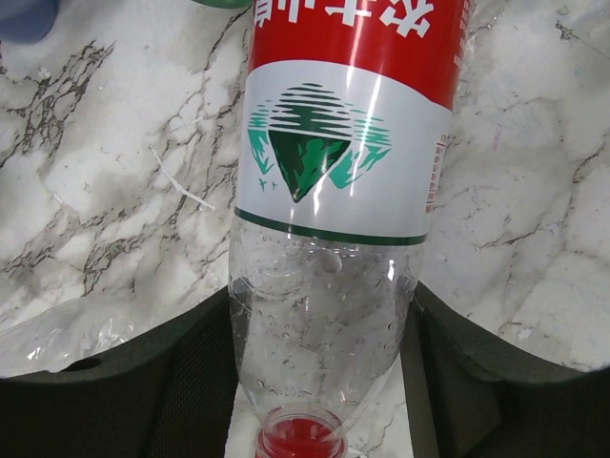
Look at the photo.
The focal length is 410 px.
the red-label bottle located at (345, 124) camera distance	9.5 cm
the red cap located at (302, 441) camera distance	11.4 cm
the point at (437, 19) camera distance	9.4 cm
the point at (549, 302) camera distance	17.7 cm
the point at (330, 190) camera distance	9.9 cm
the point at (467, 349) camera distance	7.9 cm
